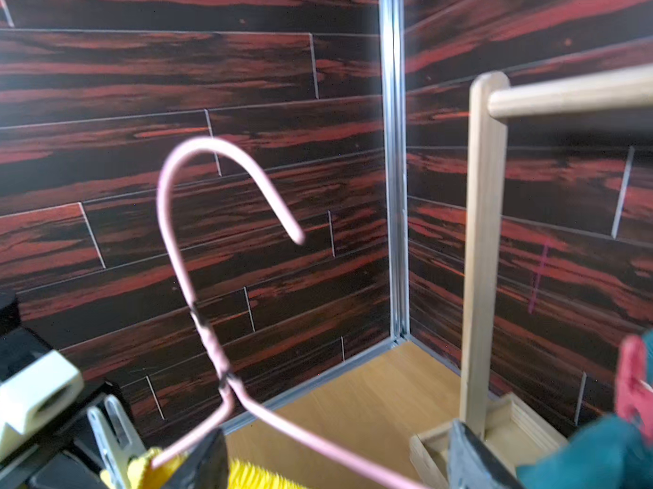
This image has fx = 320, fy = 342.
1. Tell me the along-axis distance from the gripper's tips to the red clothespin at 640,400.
~5.5 centimeters
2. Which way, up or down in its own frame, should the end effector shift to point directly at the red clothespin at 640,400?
down
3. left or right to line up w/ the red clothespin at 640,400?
right
